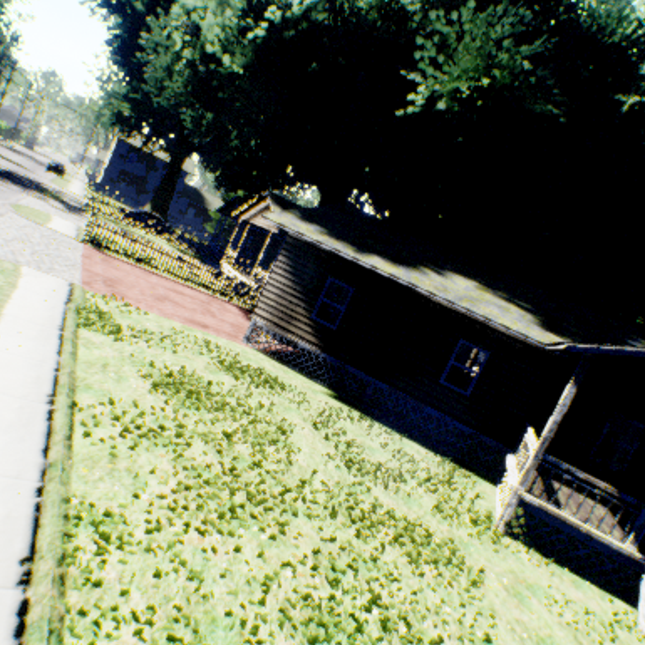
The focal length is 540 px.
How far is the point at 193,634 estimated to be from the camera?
5124 millimetres

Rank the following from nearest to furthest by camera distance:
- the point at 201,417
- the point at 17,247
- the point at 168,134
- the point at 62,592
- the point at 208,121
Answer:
the point at 62,592
the point at 201,417
the point at 17,247
the point at 208,121
the point at 168,134

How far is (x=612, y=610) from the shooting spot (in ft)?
34.0

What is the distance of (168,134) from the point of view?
2598 inches

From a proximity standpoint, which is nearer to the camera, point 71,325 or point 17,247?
point 71,325

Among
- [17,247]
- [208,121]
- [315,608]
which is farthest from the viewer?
[208,121]

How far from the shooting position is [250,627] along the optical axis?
554cm

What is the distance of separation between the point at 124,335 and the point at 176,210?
2767 inches

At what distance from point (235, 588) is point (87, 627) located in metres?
1.76

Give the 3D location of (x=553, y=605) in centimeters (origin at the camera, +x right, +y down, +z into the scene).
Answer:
(420, 514, 940)

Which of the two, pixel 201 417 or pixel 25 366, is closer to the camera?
pixel 25 366

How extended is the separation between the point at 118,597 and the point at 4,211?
23.8 metres

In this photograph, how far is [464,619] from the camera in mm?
7581

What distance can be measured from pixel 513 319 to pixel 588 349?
5373mm

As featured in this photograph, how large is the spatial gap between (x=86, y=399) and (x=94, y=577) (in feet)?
14.6

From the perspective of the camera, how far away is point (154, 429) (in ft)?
29.9

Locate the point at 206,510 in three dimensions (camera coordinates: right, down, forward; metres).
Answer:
(-1.59, 2.63, 7.44)

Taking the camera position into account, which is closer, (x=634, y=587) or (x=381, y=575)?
(x=381, y=575)

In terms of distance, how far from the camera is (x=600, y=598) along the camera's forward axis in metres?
10.7

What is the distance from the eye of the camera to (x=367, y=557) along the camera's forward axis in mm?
8134

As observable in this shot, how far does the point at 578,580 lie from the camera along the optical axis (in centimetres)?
1120

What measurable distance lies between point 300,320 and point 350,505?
10163 millimetres

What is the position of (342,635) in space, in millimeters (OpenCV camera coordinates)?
(243, 3616, 6045)
